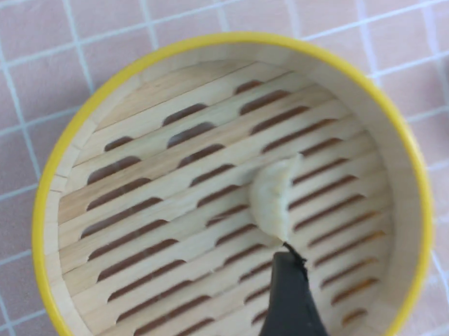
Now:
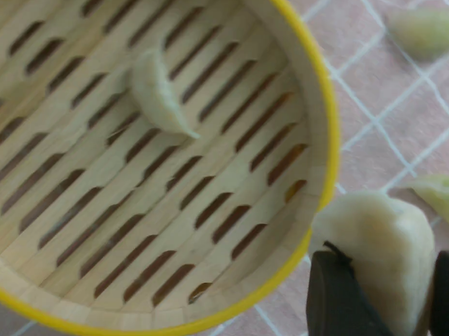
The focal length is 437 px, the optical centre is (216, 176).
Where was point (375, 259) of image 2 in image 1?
out of view
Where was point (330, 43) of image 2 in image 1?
hidden
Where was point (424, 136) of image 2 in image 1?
out of view
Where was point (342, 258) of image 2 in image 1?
on the gripper
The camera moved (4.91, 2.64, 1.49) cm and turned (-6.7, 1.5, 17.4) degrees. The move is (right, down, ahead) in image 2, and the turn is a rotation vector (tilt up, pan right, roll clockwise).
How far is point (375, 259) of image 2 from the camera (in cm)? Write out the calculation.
Match in image 1: out of view, so can't triangulate
Depth ≈ 10.1 cm
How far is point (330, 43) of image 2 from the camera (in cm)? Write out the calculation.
Match in image 1: hidden, so can't triangulate
Depth ≈ 31.2 cm
